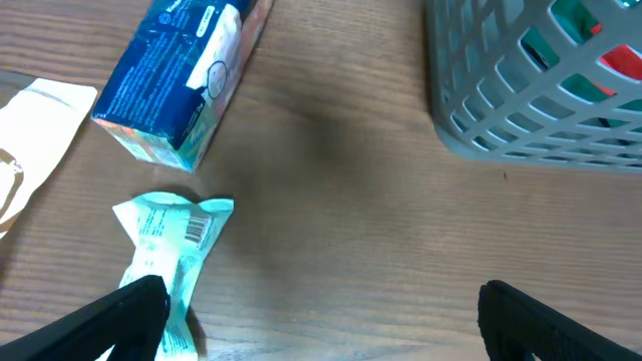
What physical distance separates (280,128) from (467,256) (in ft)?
0.646

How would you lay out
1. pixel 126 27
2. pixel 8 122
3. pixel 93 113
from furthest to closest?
pixel 126 27
pixel 8 122
pixel 93 113

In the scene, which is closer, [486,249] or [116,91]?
[116,91]

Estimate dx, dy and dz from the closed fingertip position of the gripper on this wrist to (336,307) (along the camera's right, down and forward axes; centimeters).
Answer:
(1.1, 6.5, 15.9)

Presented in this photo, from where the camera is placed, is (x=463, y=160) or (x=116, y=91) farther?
(x=463, y=160)

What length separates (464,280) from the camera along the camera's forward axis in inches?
10.76

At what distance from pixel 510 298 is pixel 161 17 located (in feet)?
0.825

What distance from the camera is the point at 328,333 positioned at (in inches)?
9.77

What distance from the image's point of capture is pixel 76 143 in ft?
0.854

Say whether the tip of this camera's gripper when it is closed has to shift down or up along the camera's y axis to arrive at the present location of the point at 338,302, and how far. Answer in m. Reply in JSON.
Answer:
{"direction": "down", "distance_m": 0.061}

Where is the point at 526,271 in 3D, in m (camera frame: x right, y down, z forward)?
(0.178, 0.079, 0.283)

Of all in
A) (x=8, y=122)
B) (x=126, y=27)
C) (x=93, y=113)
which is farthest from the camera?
(x=126, y=27)

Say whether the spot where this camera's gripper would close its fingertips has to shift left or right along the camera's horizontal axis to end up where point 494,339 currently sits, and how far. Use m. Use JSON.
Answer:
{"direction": "right", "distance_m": 0.047}

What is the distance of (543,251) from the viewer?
0.951 feet

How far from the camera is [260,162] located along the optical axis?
277 millimetres

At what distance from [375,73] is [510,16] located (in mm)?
153

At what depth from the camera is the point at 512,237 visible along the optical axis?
0.950 feet

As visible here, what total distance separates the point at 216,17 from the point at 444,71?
7.01 inches

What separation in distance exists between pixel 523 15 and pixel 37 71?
0.359 meters

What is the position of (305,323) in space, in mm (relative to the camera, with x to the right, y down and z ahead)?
(-14, 108, 248)

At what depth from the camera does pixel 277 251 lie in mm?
260

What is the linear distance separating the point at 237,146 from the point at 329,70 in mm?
115

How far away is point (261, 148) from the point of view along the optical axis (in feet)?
0.919

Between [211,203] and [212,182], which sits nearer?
[211,203]

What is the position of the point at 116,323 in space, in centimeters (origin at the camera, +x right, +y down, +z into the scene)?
(-4.7, 3.3, 7.4)

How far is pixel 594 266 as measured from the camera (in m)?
0.293

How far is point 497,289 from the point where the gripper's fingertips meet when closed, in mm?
48
